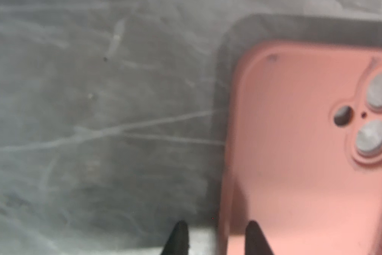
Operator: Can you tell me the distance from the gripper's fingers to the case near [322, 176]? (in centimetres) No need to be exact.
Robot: 5 cm
